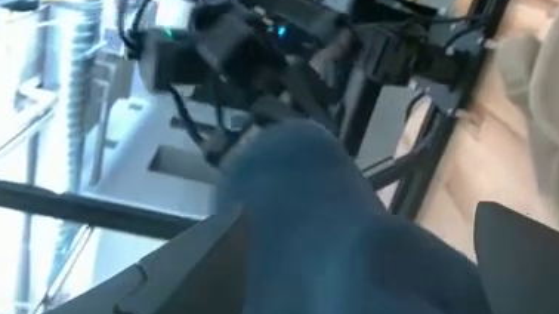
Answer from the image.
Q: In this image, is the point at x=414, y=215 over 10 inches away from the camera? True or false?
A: True
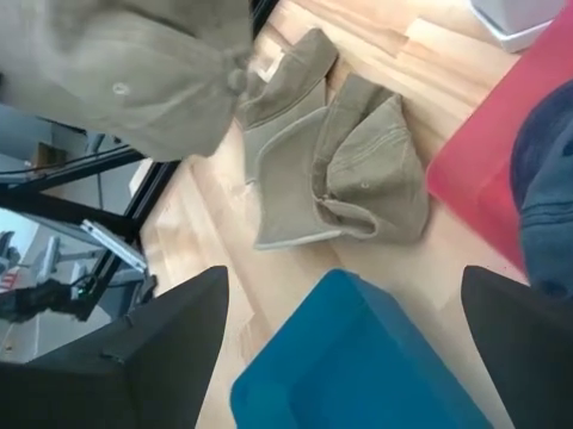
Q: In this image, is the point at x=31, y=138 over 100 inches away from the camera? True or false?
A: True
